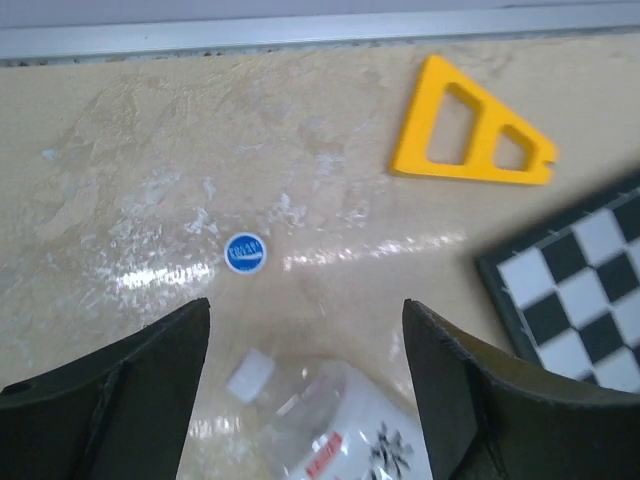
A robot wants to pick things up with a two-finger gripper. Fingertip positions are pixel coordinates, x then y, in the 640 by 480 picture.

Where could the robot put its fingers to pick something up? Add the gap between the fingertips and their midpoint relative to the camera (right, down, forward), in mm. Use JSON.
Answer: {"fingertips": [[461, 195], [491, 91]], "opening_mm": 90, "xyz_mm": [120, -80, 310]}

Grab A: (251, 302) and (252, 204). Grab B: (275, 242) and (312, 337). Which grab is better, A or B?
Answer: A

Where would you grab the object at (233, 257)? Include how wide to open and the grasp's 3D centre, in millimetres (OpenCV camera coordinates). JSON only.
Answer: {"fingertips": [[238, 287], [253, 219]], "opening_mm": 50, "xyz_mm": [-57, 7, 279]}

